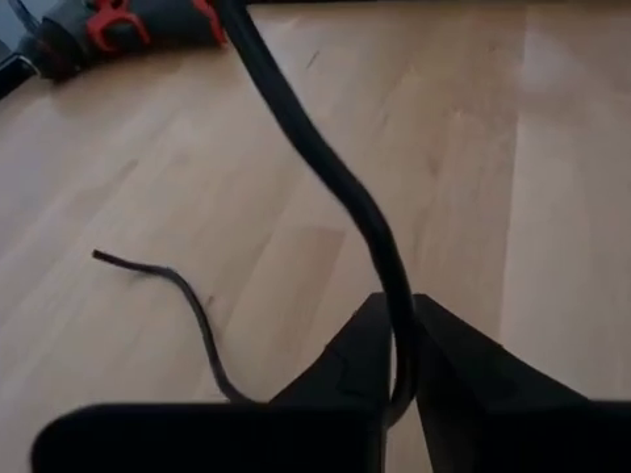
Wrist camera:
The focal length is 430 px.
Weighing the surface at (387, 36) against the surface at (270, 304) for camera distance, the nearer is the surface at (270, 304).
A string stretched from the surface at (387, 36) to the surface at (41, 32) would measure 12.7 in.
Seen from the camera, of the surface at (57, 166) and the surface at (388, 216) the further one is the surface at (57, 166).
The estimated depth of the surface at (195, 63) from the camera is 16.5 in.
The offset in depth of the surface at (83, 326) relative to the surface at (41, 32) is -7.2 in.
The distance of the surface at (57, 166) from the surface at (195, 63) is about 6.1 in.
